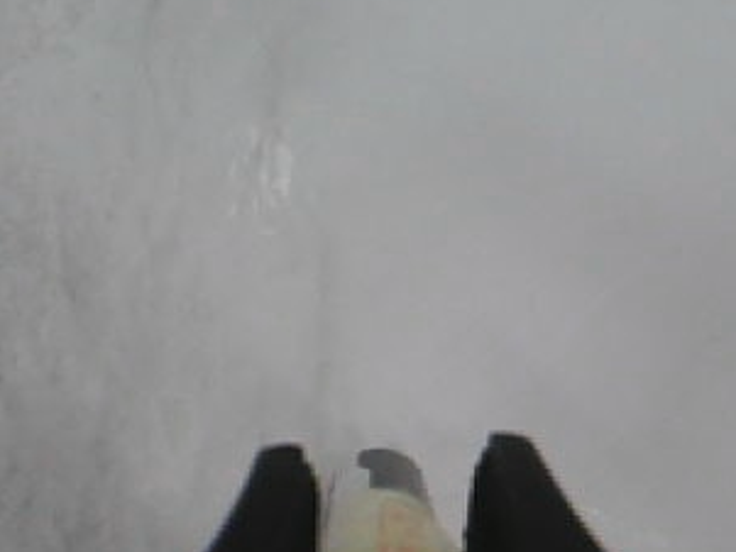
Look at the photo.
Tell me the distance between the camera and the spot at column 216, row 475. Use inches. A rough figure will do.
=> 9
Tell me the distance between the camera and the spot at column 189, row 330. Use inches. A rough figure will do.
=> 9
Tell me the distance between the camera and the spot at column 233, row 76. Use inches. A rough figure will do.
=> 9
